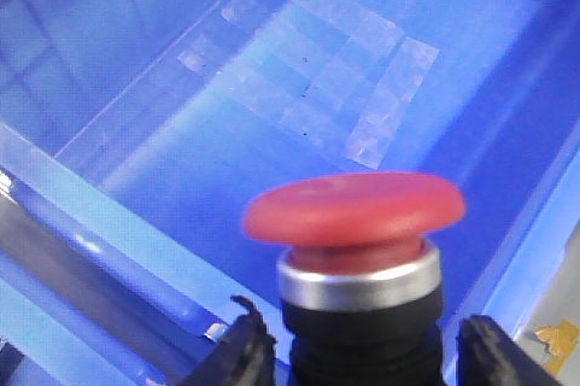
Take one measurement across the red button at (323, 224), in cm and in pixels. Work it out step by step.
Physical size ≈ 3.4 cm
Opposite edges: (244, 229), (461, 217)
Size in the image = √((461 − 244)² + (229 − 217)²) = 217 px
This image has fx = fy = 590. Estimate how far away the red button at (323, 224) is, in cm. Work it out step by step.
Distance = focal length × physical size / size in the image = 590 × 3.4 / 217 = 9.2 cm
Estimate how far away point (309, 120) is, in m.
0.455
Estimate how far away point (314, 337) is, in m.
0.091
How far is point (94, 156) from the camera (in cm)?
42.1
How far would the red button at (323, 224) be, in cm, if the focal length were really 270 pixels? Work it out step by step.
Distance = focal length × physical size / size in the image = 270 × 3.4 / 217 = 4.2 cm
